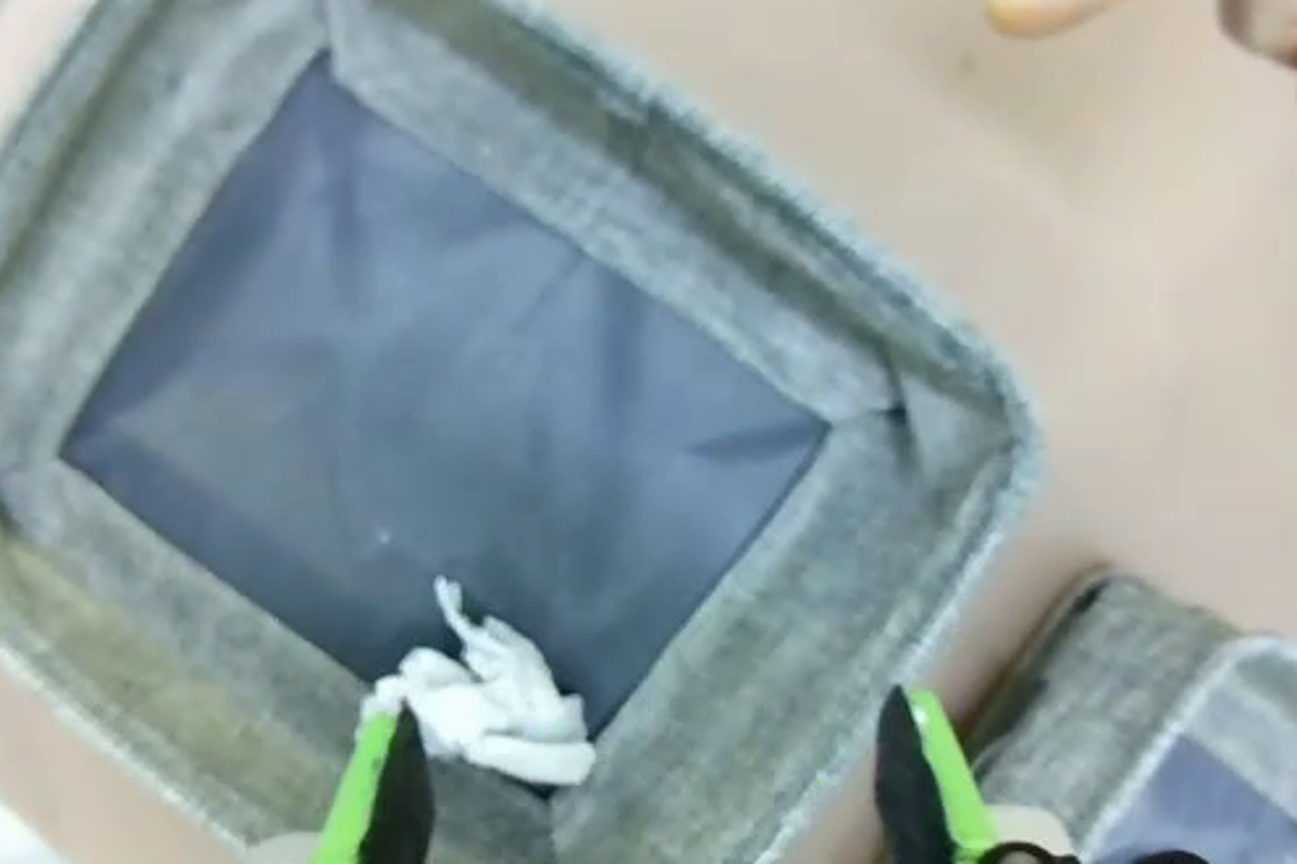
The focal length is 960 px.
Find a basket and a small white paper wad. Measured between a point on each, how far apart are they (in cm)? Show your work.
Basket: pixel (867, 523), depth ≈ 29.2 cm
Small white paper wad: pixel (489, 702), depth ≈ 29.1 cm
Offset in the image plane ≈ 12.9 cm
Depth offset = 29.2 - 29.1 = 0.1 cm
Total distance = sqrt(offset in the image plane^2 + depth offset^2) = sqrt(12.9^2 + 0.1^2) = 12.9 cm
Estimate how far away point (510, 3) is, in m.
0.21
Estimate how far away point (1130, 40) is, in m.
0.30
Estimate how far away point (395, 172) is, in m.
0.29
